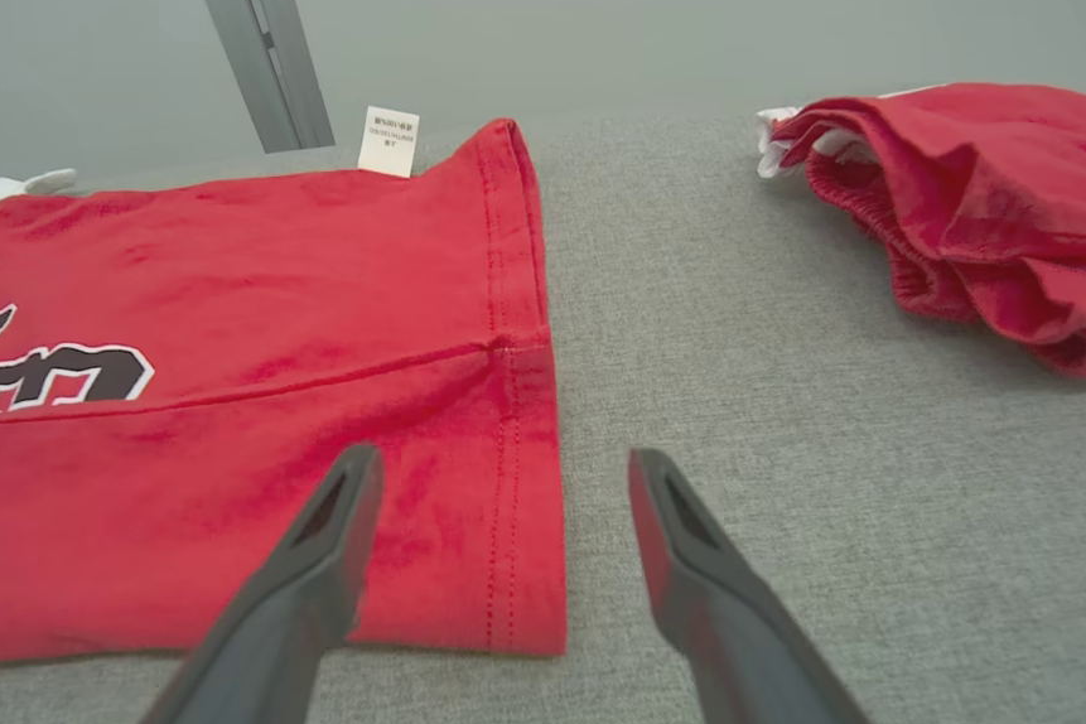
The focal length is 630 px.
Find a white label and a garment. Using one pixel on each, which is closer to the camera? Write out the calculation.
White label: pixel (389, 126), depth ≈ 30.3 cm
Garment: pixel (70, 391), depth ≈ 21.6 cm
Compare the depths: 21.6 < 30.3
Closer: garment
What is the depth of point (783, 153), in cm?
25.6
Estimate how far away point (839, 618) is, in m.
0.15
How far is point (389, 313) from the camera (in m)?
0.23
